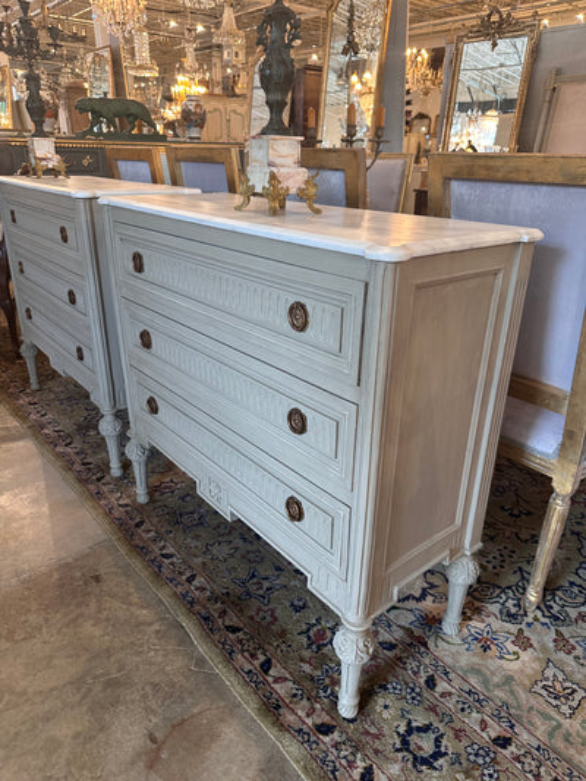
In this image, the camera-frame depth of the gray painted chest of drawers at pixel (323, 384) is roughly 163.2 centimetres.
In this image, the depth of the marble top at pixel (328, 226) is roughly 167.2 centimetres.
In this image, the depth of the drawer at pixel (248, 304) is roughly 175.4 centimetres.
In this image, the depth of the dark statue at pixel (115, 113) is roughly 404.5 centimetres.
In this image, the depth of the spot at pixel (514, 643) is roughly 198.1 centimetres.
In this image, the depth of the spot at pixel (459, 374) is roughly 169.8 centimetres.
